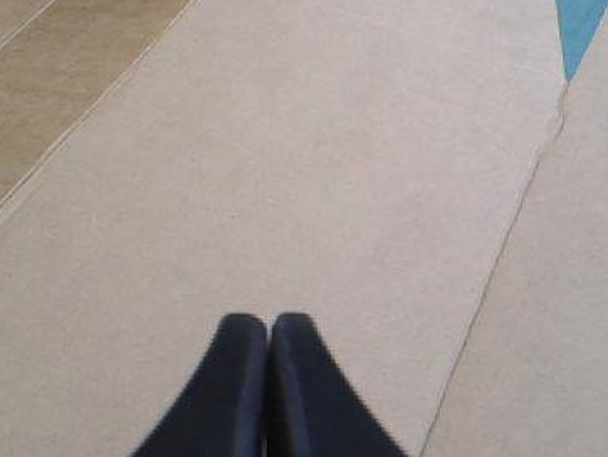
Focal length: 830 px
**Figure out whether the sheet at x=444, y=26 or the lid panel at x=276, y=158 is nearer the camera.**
the lid panel

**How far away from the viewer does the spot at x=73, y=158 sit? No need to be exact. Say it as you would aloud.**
fifteen inches

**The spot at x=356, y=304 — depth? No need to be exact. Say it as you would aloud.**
twelve inches

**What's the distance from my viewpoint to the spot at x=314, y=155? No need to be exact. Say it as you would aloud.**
fourteen inches

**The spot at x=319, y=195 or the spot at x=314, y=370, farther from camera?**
the spot at x=319, y=195

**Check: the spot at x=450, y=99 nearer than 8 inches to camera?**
no

